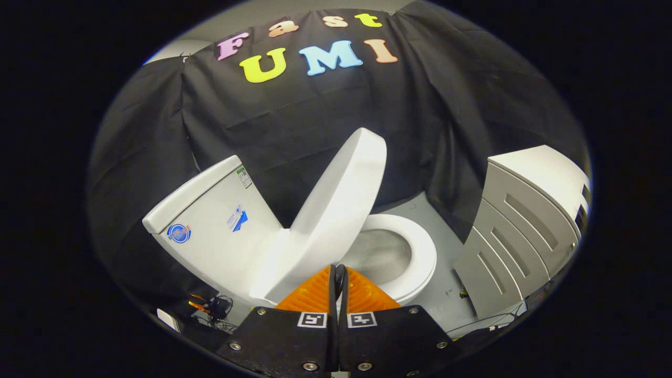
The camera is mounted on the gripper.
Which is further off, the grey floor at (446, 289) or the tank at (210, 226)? the grey floor
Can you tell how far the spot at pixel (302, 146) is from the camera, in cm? 100.4 centimeters
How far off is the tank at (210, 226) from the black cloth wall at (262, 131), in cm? 85.4 centimeters
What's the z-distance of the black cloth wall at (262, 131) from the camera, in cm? 92.9 centimeters
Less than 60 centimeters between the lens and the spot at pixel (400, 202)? no
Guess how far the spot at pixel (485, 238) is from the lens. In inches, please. 14.7 inches
